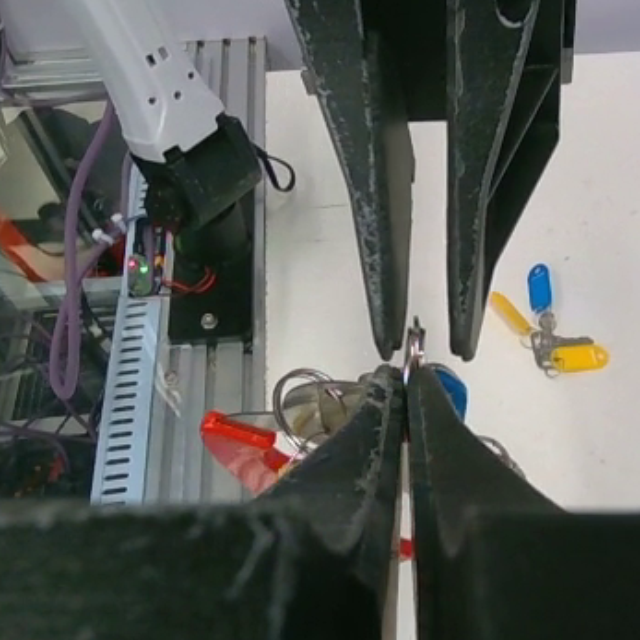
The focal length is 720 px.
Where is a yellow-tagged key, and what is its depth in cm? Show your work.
Pixel: (585, 356)
Edge pixels: (552, 360), (607, 355)
Span in the image = √((607 − 552)² + (360 − 355)²) = 55 px
True span ≈ 4.7 cm
Distance = focal length × true span / span in the image = 720 × 4.7 / 55 = 61.5 cm
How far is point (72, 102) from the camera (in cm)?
79.5
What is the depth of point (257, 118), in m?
0.743
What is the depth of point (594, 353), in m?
0.591
